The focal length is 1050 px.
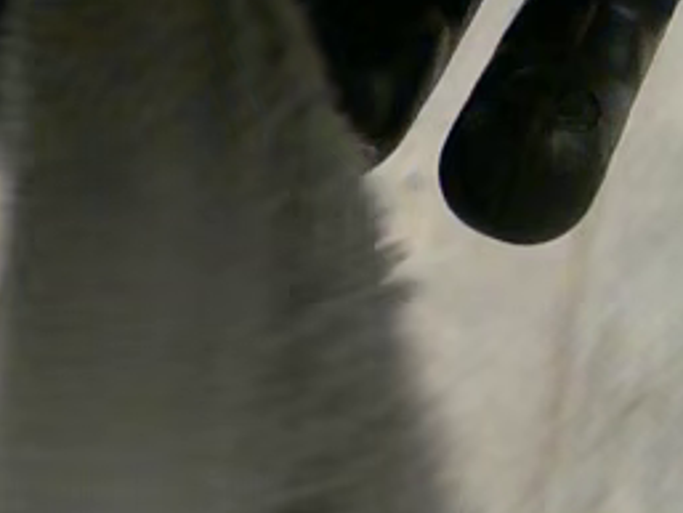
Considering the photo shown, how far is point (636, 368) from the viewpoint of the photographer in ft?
2.092

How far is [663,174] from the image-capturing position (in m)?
0.675

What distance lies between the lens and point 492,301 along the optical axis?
70.2 cm

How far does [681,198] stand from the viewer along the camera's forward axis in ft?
2.177
